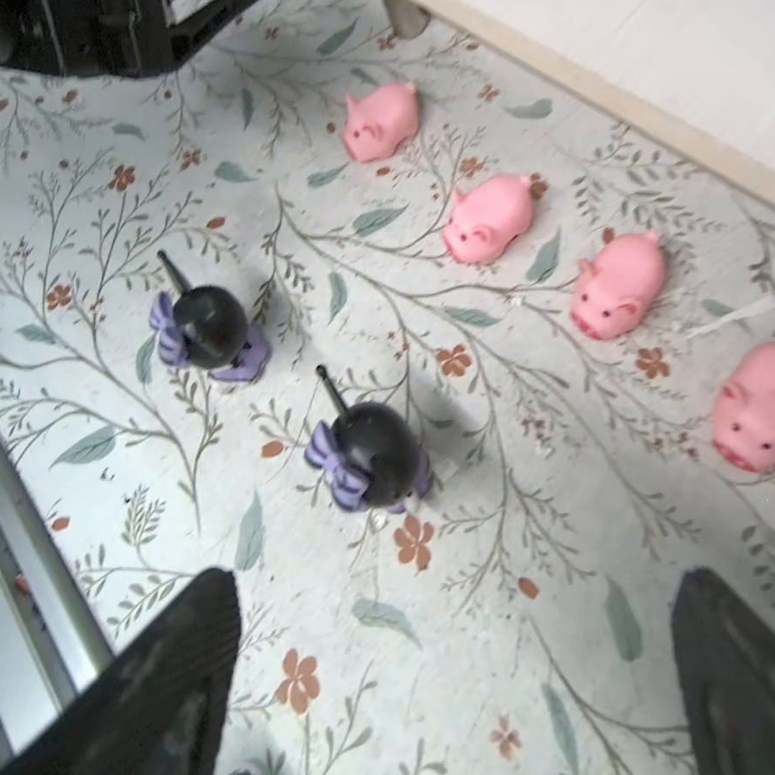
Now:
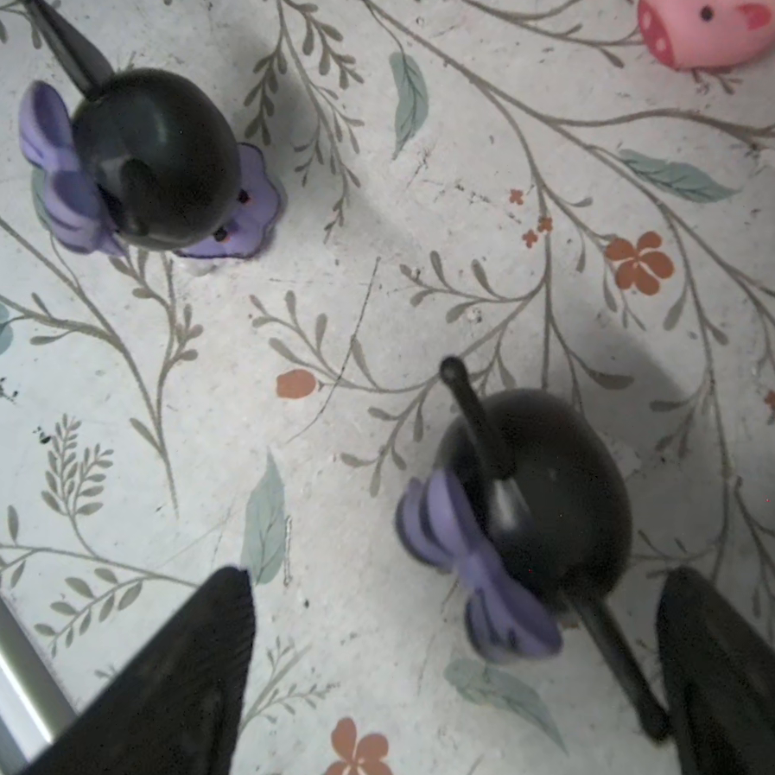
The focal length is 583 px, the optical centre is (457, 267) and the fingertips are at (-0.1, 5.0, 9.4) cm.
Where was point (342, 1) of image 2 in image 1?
[305, 251]
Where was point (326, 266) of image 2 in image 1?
[291, 383]
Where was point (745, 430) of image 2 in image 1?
[512, 441]
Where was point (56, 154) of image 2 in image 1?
[166, 320]
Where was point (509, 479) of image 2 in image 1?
[351, 426]
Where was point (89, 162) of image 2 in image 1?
[179, 324]
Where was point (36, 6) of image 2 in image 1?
[165, 261]
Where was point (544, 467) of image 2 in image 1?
[365, 421]
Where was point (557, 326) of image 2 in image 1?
[413, 398]
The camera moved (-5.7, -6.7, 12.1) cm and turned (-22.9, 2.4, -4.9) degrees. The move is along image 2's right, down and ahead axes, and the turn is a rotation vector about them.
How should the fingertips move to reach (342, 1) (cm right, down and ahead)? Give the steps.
In image 1: (305, 251)
Lens distortion: small
Without the rotation = (305, 251) rotated by (22.9, -2.4, 4.9) degrees = (274, -16)
Shift in x = 274 - 342 = -68 px
Pixels from centre = 274 - 457 = -183 px
Depth = (focal length * move right - pixels from centre * move ahead) / shift = (583 * (-5.7) - (-183) * 12.1) / (-68) = (-3323.1 - (-2214.3)) / (-68) = -1108.8 / (-68) = 16.3 cm
Right of the camera: about -3.2 cm
Down from the camera: about -7.0 cm
From the fingertips = (right, down, depth) - fingertips = (-3.2, -7.0, 16.3) - (-0.1, 5.0, 9.4) = (-3.1, -12.0, 6.9) cm
Between the fingers? no
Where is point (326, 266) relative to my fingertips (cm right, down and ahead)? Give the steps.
In image 1: (291, 383)
Lens distortion: small, but non-square pixels can throw off triangulation
Estimated depth: about 15.3 cm
Right of the camera = (x - centre x) * depth / focal length = (326 - 457) * 15.3 / 583 = -3.4 cm
Down from the camera = (y - centre y) * depth / focal length = (266 - 267) * 15.3 / 583 = 0.0 cm
From the fingertips = (right, down, depth) - fingertips = (-3.4, 0.0, 15.3) - (-0.1, 5.0, 9.4) = (-3.3, -5.0, 5.9) cm
Between the fingers? no
